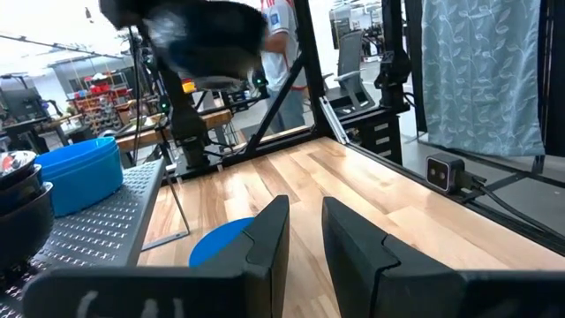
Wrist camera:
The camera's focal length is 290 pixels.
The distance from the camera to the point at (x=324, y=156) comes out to 70 centimetres.
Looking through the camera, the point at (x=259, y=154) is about 81 centimetres away.
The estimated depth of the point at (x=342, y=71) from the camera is 309 centimetres.
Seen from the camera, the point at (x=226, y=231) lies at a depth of 41 centimetres.
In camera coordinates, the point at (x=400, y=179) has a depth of 51 centimetres.
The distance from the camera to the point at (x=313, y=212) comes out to 48 centimetres.
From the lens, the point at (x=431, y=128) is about 297 centimetres away.
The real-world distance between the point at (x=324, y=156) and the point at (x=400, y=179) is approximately 22 centimetres.
